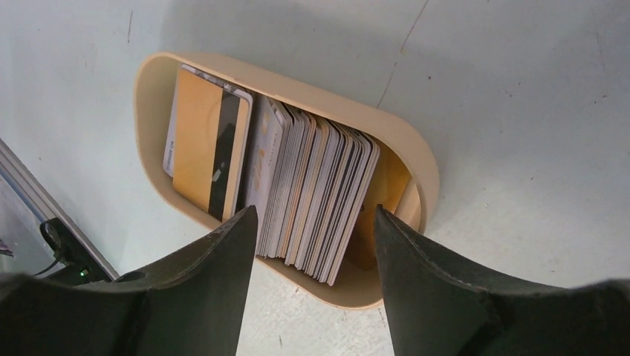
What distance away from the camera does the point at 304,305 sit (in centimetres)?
25.0

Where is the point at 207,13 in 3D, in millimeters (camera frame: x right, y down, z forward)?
(-71, -106, 205)

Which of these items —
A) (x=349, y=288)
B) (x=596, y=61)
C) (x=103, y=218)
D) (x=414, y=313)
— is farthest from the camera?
(x=103, y=218)

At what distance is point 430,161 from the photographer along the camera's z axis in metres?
0.149

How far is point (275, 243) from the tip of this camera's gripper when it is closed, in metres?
0.042

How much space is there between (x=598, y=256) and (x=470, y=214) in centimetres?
5.4

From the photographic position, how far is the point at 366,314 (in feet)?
0.723

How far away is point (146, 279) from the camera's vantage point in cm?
7.0

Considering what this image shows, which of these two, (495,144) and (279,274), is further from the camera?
(279,274)

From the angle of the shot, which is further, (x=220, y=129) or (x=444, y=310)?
(x=220, y=129)

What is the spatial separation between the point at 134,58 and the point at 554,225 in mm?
302

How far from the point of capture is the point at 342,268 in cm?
19.5

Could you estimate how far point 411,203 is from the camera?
0.144m

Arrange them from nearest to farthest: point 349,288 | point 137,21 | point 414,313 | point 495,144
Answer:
point 414,313 → point 495,144 → point 349,288 → point 137,21

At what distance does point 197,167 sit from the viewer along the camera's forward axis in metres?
0.203

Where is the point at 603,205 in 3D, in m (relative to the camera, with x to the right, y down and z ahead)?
(0.121, 0.012, 0.134)

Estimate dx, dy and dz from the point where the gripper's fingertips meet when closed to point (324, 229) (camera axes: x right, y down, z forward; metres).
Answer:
(0.005, 0.009, 0.013)

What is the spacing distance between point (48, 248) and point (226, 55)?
470mm

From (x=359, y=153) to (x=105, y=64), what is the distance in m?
0.262

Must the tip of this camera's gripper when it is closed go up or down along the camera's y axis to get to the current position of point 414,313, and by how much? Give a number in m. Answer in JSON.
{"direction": "down", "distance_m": 0.021}

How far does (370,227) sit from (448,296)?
0.116m

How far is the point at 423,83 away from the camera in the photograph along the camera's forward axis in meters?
0.154

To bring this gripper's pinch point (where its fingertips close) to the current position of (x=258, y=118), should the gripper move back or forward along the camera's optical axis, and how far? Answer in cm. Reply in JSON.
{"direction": "forward", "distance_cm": 2.2}

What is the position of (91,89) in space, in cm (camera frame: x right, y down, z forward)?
(-21.5, -8.4, 30.1)

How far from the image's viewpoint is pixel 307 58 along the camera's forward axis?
0.180 metres

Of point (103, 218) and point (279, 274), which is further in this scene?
point (103, 218)

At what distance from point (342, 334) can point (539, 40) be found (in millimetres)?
218
